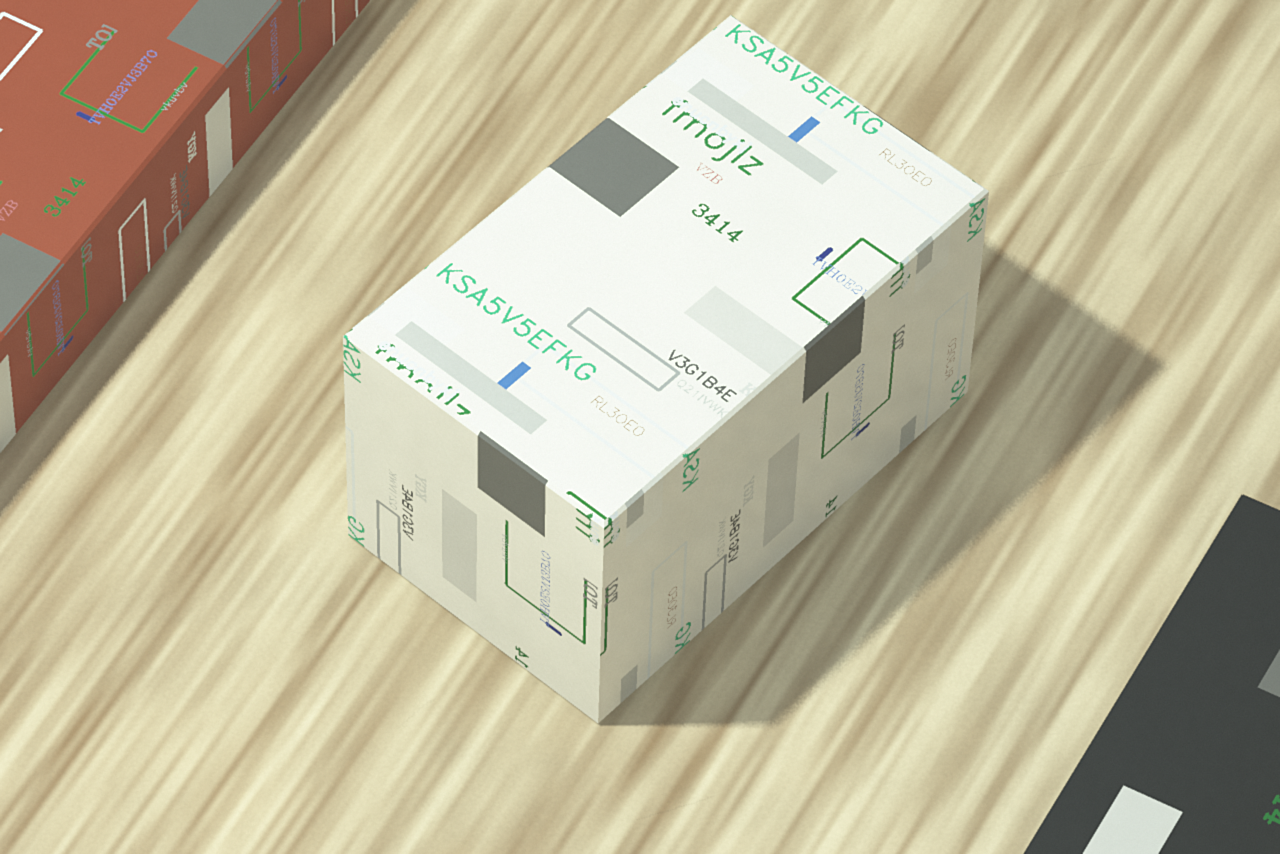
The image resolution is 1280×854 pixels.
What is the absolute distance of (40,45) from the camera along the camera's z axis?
1.271m

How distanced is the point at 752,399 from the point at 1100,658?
0.100m

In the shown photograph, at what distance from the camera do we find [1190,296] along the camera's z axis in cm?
128.1

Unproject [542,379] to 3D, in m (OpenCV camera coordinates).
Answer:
(-0.019, -0.009, 1.177)

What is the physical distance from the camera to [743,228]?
1.202 metres

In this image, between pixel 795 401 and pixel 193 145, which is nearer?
pixel 795 401

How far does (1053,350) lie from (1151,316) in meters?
0.023

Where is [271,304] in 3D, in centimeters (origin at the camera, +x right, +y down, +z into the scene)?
(-7.9, -2.6, 127.4)

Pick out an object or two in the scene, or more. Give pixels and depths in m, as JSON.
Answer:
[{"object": "box", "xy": [661, 364], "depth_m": 1.180}]

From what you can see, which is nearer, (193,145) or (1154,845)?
(1154,845)

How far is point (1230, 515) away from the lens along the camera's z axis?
4.043ft

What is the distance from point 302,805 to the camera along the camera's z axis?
3.923 feet

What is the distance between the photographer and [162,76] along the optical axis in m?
1.266

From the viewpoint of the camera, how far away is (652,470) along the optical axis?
1164 mm

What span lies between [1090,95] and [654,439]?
0.627ft

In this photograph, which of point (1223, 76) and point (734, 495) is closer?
point (734, 495)

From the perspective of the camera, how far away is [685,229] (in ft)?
3.943

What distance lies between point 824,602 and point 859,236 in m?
0.080
